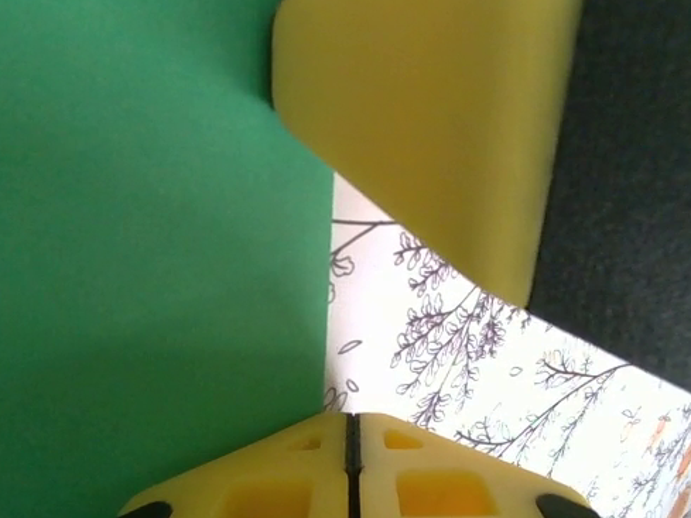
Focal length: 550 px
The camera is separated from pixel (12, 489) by 2.5 inches.
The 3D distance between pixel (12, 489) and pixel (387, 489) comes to 1.7 inches.
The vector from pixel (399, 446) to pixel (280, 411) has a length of 0.7 inches.
